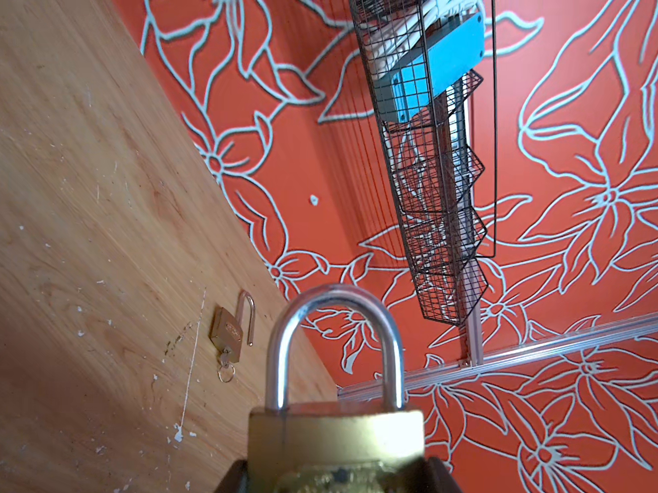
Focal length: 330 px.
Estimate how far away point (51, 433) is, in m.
0.22
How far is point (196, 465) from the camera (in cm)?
33.6
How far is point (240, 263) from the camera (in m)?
0.55
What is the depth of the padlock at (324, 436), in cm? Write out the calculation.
True span ≈ 4.6 cm
Endpoints: (248, 436), (423, 436)
Span in pixels = 423 - 248 = 175 px
Depth = focal length · true span / span in pixels = 330 · 4.6 / 175 = 8.7 cm
